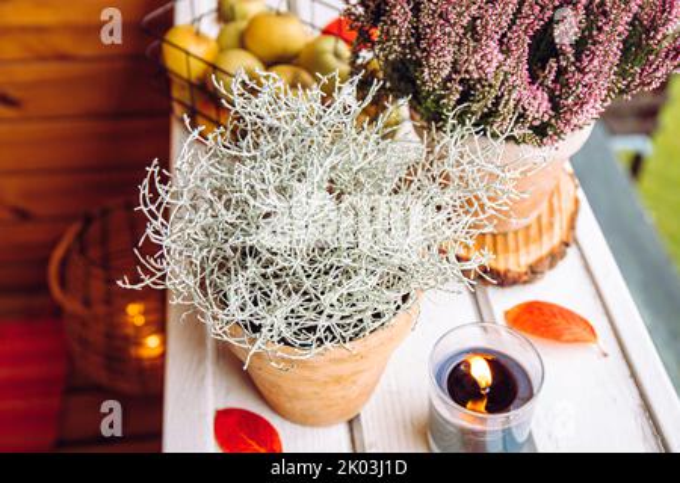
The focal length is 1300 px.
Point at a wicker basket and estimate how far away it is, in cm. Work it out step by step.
Location: (108, 307)
Edges: (88, 216), (130, 393)
Apparent size = √((130 − 88)² + (393 − 216)²) = 182 px
True size ≈ 22.4 cm
Distance = focal length × true size ÷ apparent size = 1300 × 22.4 ÷ 182 = 160.0 cm
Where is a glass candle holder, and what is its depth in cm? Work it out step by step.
Location: (494, 385)
Edges: (467, 452), (497, 325)
Apparent size = √((497 − 467)² + (452 − 325)²) = 130 px
True size ≈ 10.2 cm
Distance = focal length × true size ÷ apparent size = 1300 × 10.2 ÷ 130 = 102.0 cm
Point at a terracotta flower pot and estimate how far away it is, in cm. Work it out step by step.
Location: (330, 375)
Edges: (266, 400), (414, 322)
Apparent size = √((414 − 266)² + (400 − 322)²) = 167 px
True size ≈ 12.8 cm
Distance = focal length × true size ÷ apparent size = 1300 × 12.8 ÷ 167 = 99.6 cm
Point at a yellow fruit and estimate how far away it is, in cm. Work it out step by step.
Location: (275, 36)
Edges: (244, 36), (307, 38)
Apparent size = √((307 − 244)² + (38 − 36)²) = 63 px
True size ≈ 6.0 cm
Distance = focal length × true size ÷ apparent size = 1300 × 6.0 ÷ 63 = 123.8 cm
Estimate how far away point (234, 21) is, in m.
1.286
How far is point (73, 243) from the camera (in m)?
1.657
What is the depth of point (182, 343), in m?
1.089
